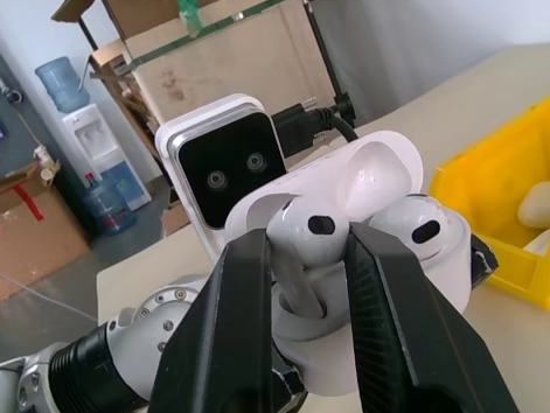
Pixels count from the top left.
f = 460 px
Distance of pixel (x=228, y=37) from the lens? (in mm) Around 979mm.
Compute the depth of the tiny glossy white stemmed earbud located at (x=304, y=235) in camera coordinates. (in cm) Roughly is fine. Its depth is about 9cm.
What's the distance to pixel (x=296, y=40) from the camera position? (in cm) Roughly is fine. 102cm, roughly.
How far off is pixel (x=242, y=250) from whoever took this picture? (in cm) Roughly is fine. Estimated at 8cm.
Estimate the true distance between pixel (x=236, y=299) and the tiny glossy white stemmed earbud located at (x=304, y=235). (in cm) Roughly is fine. Approximately 3cm.
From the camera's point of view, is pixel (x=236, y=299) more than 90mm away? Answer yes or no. No
